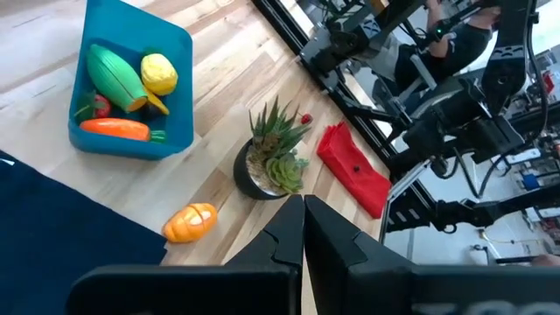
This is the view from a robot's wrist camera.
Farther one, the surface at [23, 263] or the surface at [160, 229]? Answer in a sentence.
The surface at [160, 229] lies farther out.
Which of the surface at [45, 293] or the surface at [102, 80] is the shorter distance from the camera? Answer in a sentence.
The surface at [45, 293] is closer.
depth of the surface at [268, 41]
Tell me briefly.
Depth: 0.641 meters.
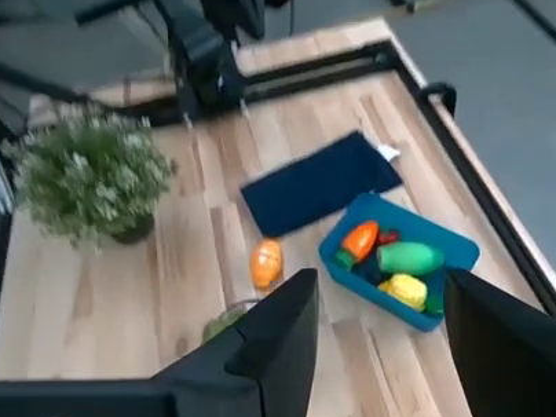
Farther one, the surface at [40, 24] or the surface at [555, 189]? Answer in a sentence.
The surface at [40, 24] lies farther out.
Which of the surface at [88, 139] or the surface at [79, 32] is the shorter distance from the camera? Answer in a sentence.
The surface at [88, 139] is closer.
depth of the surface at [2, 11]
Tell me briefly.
Depth: 2.904 meters.
